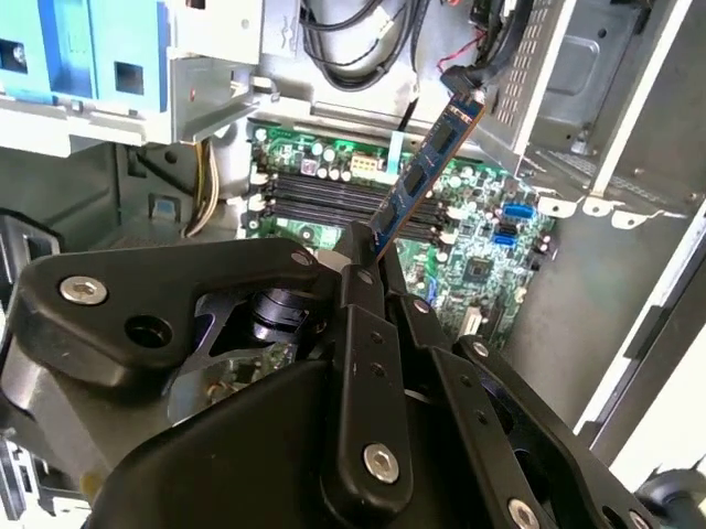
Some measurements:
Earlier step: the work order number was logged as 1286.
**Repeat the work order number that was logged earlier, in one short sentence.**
The work order number logged earlier was 1286.

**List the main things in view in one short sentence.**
A black robotic gripper, a blue memory stick, a green motherboard, cables and a metal computer case are in view.

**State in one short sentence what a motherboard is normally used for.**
It connects a computer's parts so that they can work together.

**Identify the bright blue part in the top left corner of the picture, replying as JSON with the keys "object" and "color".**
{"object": "plastic bracket or drive holder", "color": "blue"}

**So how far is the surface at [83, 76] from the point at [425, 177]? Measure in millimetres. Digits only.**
141

